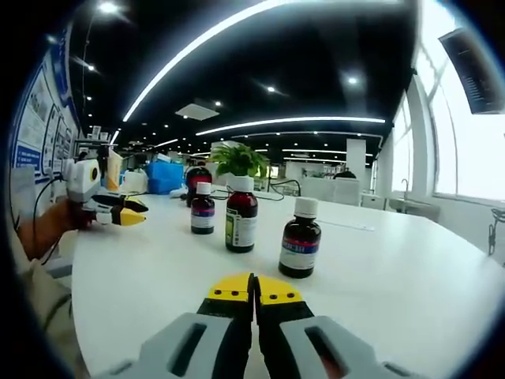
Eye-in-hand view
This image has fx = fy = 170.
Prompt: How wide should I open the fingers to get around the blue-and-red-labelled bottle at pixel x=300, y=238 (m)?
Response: My estimate is 0.05 m.

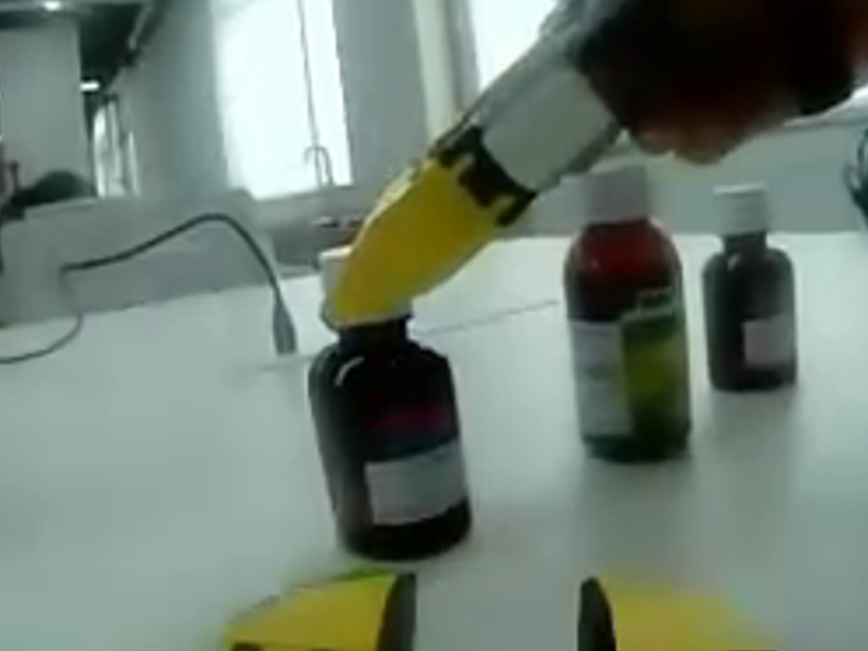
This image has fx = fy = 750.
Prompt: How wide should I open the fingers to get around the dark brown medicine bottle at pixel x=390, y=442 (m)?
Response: My estimate is 0.04 m.

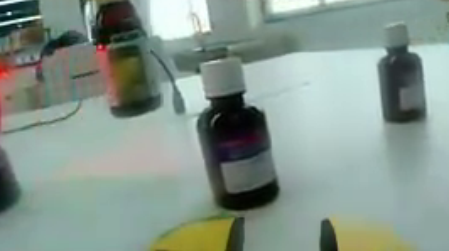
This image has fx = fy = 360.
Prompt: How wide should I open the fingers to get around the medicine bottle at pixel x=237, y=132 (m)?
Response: My estimate is 0.04 m.

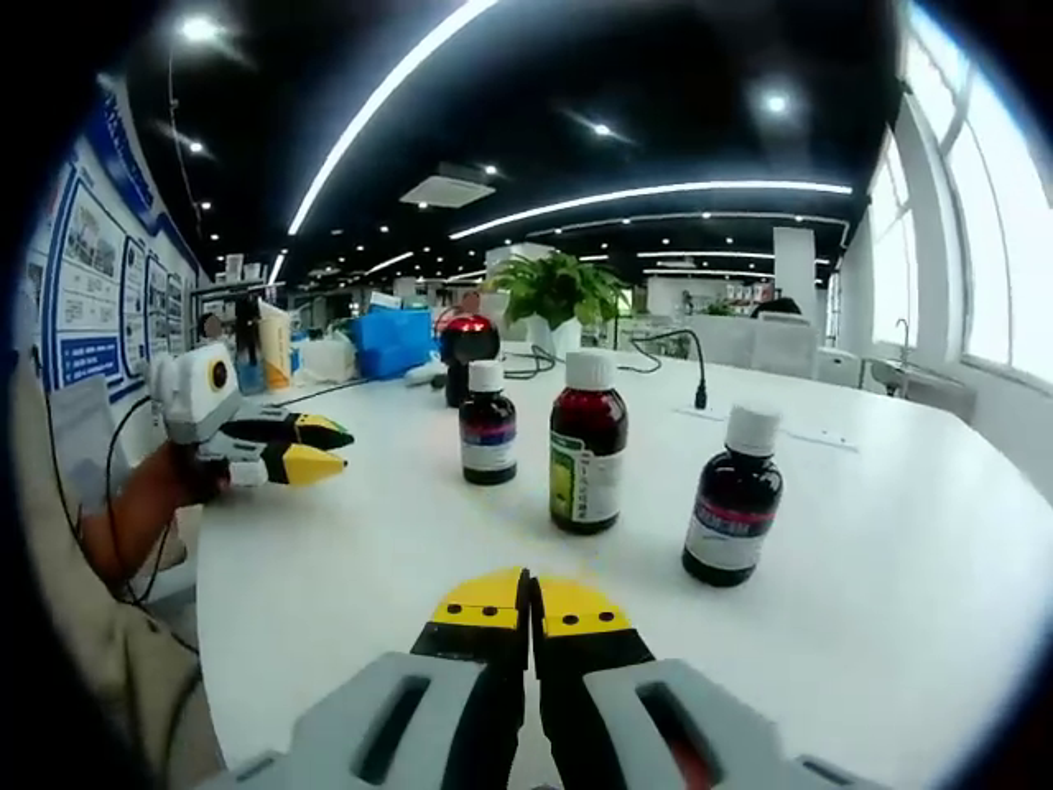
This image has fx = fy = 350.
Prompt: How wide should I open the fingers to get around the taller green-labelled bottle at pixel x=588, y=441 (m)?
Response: My estimate is 0.04 m.

